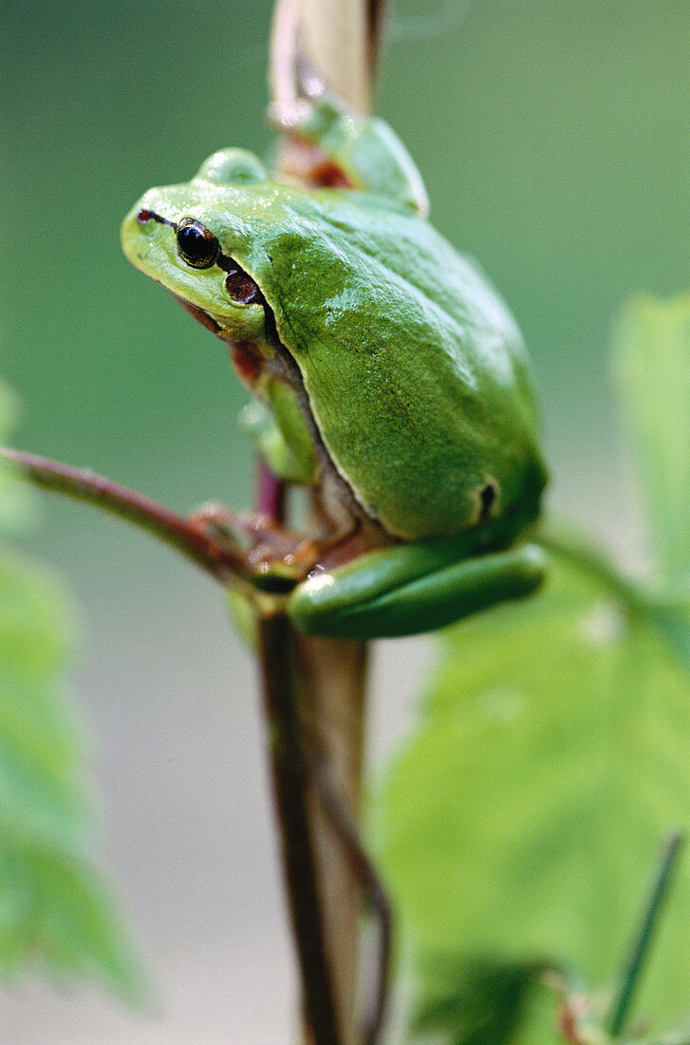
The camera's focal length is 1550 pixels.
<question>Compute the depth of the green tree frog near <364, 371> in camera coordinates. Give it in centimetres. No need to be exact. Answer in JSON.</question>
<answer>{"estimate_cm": 12}</answer>
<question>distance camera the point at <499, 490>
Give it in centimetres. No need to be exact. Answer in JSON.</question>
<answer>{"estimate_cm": 12}</answer>
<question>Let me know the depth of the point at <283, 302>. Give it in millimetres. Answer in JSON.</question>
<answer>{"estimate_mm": 118}</answer>
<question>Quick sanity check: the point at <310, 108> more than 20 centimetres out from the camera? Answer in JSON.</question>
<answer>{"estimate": false}</answer>
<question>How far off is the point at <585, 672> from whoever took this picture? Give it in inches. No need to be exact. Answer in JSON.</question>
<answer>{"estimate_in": 6}</answer>
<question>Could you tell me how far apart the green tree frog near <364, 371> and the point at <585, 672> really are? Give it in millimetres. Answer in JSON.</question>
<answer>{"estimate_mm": 43}</answer>
